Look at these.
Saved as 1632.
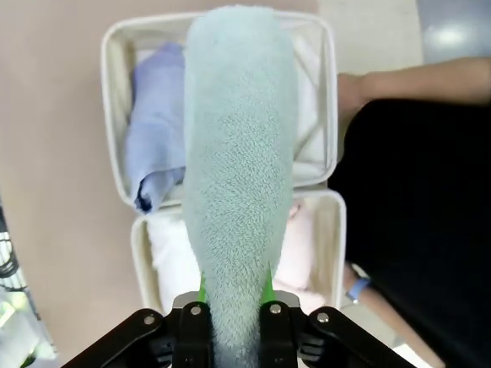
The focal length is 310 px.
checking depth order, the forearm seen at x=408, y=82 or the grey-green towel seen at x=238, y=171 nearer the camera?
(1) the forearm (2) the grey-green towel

2

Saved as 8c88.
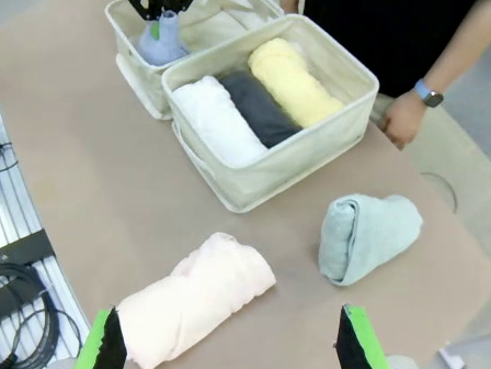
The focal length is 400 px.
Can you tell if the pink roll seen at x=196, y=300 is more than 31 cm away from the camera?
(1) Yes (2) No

1

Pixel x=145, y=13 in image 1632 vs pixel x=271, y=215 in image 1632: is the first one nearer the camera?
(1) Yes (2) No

2

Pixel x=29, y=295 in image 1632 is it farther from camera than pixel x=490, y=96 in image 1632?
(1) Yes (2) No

1

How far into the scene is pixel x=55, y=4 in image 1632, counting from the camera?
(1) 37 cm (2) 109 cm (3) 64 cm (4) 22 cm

1

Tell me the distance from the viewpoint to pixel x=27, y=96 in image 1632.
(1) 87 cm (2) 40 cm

2

